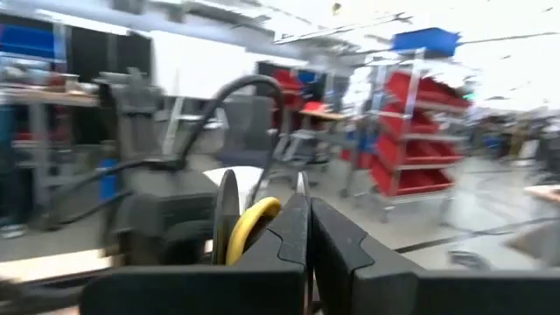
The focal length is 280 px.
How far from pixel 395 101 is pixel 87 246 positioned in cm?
290.4

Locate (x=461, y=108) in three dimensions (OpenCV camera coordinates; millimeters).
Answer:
(1980, -550, 3082)

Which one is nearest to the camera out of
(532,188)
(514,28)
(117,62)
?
(532,188)

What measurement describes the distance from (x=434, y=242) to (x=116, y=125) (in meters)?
2.880

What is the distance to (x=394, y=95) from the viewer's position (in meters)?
2.902

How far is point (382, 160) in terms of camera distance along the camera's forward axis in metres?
3.053

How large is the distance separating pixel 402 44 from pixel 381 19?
6.530ft

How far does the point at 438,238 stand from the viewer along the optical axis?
266.9 centimetres

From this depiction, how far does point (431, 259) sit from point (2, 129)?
3.141 m

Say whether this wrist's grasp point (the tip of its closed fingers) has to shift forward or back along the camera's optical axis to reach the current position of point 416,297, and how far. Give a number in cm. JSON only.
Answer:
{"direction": "back", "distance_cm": 7.1}

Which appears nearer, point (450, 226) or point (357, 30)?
point (450, 226)

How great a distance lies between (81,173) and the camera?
2300mm

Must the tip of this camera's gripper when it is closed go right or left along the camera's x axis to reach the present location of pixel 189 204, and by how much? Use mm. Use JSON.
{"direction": "left", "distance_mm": 75}

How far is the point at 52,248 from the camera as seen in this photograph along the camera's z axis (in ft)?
5.876

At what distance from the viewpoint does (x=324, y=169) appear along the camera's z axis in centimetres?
452.5

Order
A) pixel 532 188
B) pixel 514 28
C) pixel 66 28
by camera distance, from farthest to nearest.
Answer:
pixel 514 28
pixel 66 28
pixel 532 188

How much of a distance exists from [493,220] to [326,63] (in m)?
3.432

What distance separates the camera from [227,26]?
4.747m

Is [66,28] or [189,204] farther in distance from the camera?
[66,28]

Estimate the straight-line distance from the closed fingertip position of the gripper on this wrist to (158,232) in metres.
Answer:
0.131

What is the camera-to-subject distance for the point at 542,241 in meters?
2.760

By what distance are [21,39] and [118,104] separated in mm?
3522

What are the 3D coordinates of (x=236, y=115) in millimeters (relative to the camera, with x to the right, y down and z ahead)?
(-490, -473, 3115)

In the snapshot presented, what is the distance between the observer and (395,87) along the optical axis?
2.893 m

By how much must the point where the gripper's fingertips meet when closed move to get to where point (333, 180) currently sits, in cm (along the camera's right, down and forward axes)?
(73.7, 29.1, 392.7)

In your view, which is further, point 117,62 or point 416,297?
point 117,62

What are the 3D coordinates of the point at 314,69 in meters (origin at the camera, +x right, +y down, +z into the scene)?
(0.577, -1.552, 4.908)
